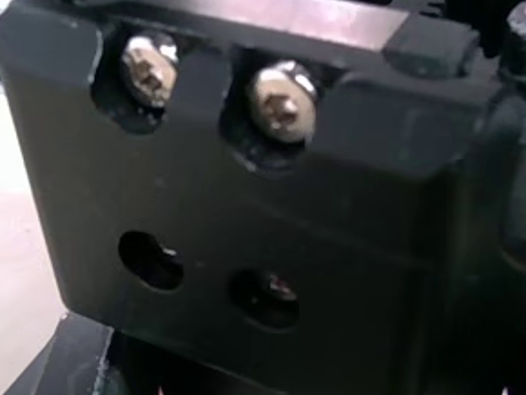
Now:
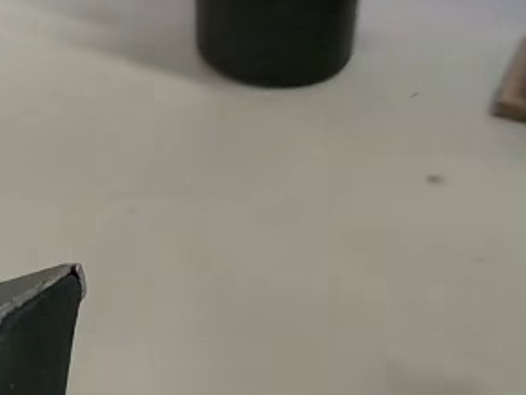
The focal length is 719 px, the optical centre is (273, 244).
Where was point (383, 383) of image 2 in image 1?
out of view
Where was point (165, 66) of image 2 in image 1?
hidden
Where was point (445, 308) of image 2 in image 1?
out of view
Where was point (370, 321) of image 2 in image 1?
out of view
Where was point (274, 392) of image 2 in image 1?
out of view
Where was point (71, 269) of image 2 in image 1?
on the gripper
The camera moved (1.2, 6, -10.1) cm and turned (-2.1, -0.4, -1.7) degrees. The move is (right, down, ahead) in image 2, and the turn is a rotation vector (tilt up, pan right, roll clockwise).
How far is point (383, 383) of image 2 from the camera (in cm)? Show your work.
In image 1: out of view, so can't triangulate
Estimated depth ≈ 12.8 cm
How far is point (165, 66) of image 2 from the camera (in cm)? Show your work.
In image 1: hidden, so can't triangulate
Estimated depth ≈ 21.4 cm
